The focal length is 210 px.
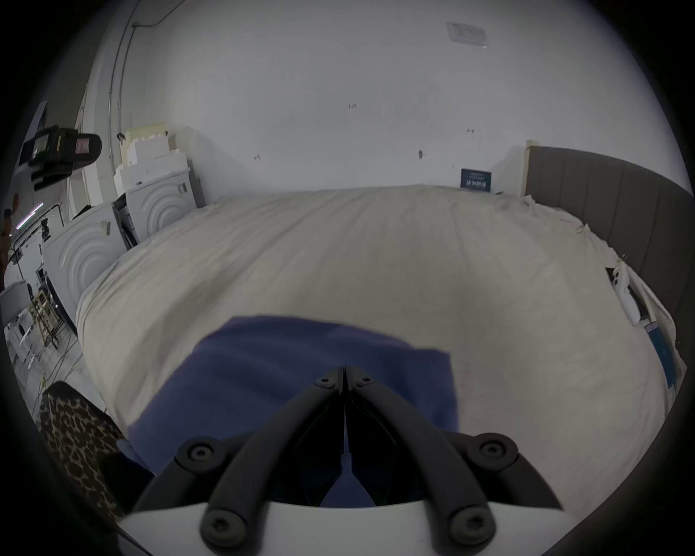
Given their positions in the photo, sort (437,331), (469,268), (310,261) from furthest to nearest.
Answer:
(310,261), (469,268), (437,331)

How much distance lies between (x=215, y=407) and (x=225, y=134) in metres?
1.591

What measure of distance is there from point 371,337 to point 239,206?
3.158 feet

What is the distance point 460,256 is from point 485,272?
2.20 inches

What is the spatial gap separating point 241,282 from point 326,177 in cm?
97.2

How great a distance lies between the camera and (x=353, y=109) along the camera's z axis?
840 mm

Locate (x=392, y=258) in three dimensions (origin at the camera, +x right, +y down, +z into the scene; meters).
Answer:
(0.074, -0.033, 0.330)

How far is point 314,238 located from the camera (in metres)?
0.425

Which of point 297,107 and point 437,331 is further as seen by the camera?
point 297,107

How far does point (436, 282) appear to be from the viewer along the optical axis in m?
0.269

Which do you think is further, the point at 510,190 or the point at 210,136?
the point at 210,136

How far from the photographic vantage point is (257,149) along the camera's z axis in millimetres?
1060

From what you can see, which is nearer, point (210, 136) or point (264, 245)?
point (264, 245)

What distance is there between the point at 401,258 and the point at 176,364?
35.9 cm

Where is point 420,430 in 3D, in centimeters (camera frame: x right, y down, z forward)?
(2.3, 4.8, 5.1)

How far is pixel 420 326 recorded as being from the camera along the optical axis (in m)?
0.211

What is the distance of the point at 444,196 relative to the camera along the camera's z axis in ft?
2.257

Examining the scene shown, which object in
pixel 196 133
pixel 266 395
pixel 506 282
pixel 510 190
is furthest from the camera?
pixel 196 133

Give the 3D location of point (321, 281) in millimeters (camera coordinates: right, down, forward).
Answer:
(-38, 5, 294)

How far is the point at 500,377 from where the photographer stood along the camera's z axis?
0.471ft

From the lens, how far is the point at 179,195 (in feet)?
3.503

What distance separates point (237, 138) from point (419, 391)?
61.78 inches

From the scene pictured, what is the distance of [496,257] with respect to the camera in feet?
0.992
